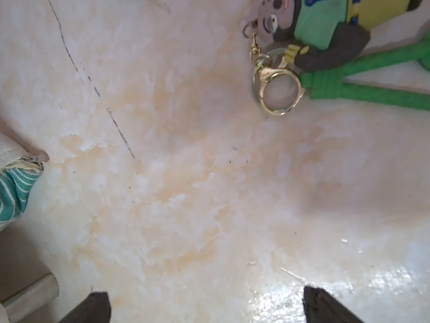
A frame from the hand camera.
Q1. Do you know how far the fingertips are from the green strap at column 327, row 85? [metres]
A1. 0.117 m

